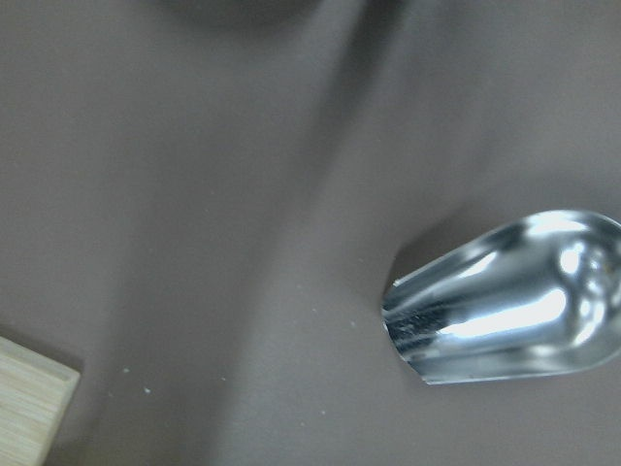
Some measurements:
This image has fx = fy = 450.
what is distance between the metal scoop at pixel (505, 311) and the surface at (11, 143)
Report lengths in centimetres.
32.7 centimeters

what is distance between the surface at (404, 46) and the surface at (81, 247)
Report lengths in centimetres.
24.2 centimeters

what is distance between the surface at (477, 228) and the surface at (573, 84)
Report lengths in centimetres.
10.7 centimeters

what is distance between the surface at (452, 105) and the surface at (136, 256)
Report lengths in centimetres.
22.4 centimeters

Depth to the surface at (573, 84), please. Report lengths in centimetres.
28.1 centimeters

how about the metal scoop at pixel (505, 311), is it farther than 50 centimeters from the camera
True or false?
false

